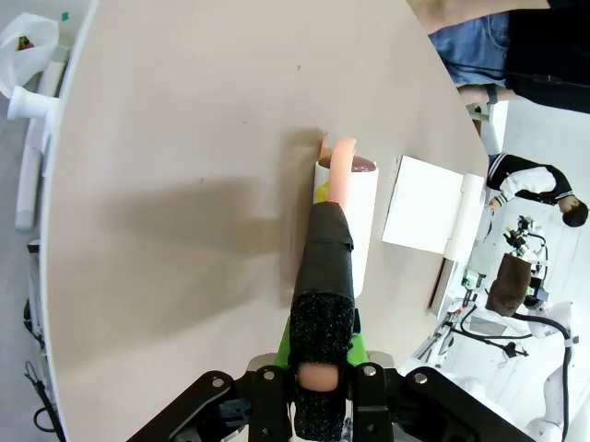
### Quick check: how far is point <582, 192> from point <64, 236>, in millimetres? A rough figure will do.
4091

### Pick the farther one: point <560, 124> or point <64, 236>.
point <560, 124>

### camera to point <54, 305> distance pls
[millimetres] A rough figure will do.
119

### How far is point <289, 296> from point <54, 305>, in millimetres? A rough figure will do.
175

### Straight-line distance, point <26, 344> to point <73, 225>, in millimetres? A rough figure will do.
962

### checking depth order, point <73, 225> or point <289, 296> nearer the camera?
point <73, 225>

